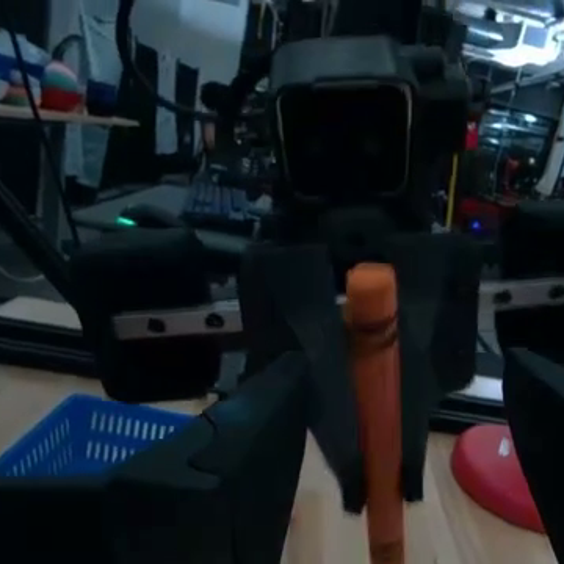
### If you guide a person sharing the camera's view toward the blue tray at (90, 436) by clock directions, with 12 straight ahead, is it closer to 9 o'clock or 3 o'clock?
9 o'clock

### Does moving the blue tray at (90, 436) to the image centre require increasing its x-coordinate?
yes

